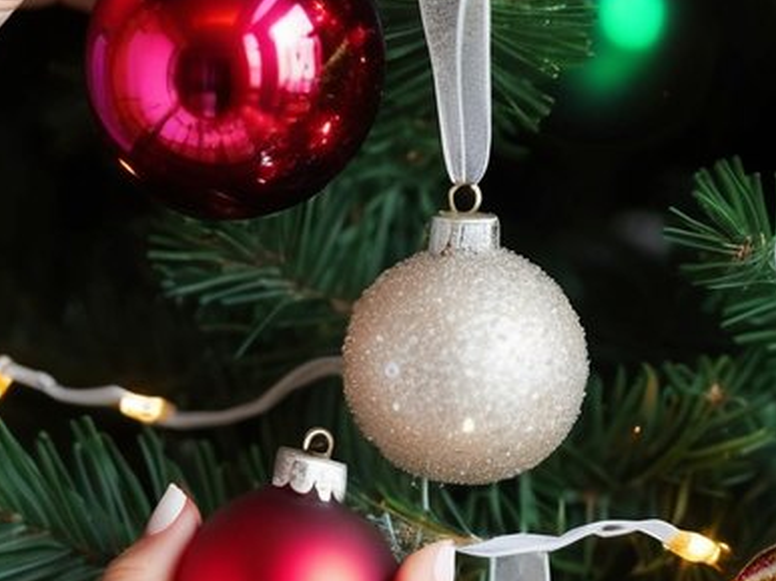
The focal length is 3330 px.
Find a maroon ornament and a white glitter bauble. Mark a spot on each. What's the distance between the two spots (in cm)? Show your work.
Maroon ornament: pixel (233, 61), depth ~ 73.6 cm
White glitter bauble: pixel (464, 359), depth ~ 73.3 cm
Gap across the image ~ 8.3 cm
Depth gap = 73.6 - 73.3 = 0.3 cm
Total distance = sqrt(gap across the image**2 + depth gap**2) = sqrt(8.3**2 + 0.3**2) = 8.3 cm
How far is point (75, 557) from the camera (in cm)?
79.2
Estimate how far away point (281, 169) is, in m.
0.751
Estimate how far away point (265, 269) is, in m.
0.816
